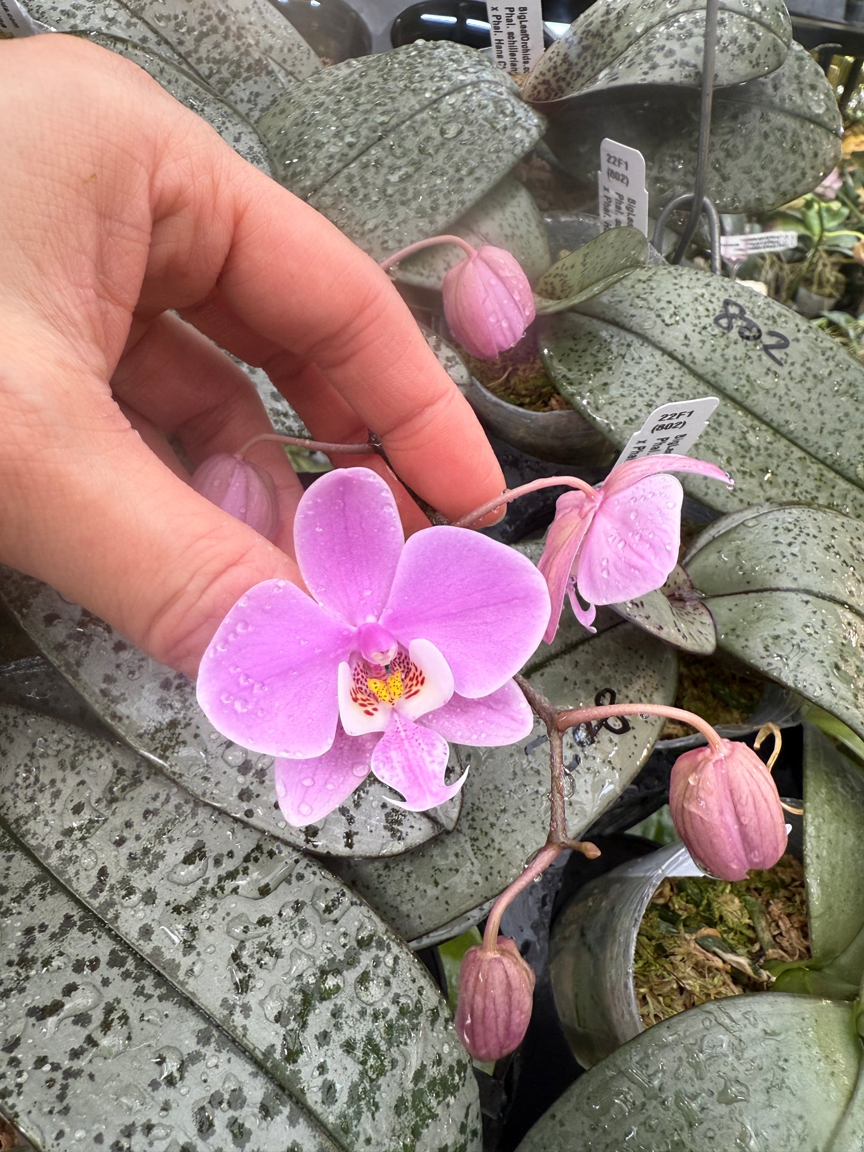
The estimated depth of the plant label tag at column 669, row 430 from the camera is 24.8 centimeters.
The pink orchid flower at column 375, row 651 sits 18.9 centimeters from the camera.
distance from the pink flower petal with dew at column 274, row 672 to the curved flower stem at column 638, row 709 is roughly 7.7 centimeters
The range from the camera to the pink flower petal with dew at column 274, row 672 is 17.8 centimeters.
Along the camera's viewing axis, point column 148, row 22 is 33.0 centimeters out.
A string stretched from the pink orchid flower at column 375, row 651 to the silver-spotted orchid leaf at column 399, row 141 would measure 19.4 centimeters.
A straight line from the plant label tag at column 669, row 430 to point column 20, row 759 would be 18.3 centimeters long.
From the viewpoint of this photo, the curved flower stem at column 638, row 709 is 19.9 centimeters away.
